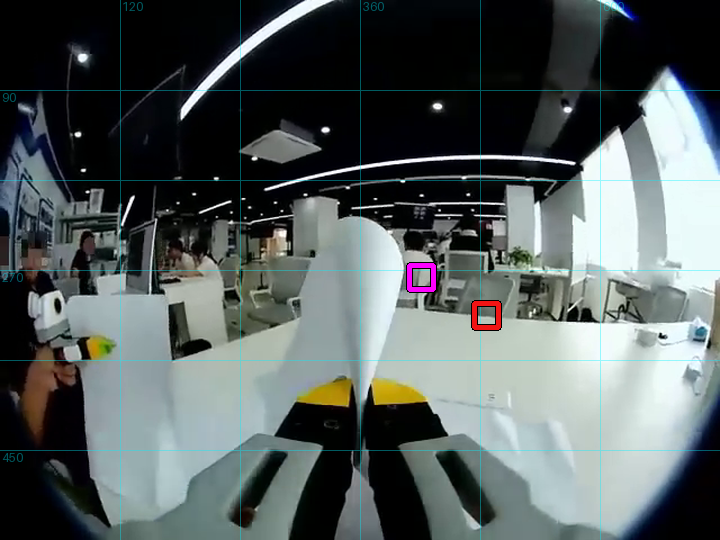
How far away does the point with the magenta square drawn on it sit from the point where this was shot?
2.21 m
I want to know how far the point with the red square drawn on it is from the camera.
1.00 m
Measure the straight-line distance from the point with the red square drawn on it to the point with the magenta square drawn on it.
1.22 m
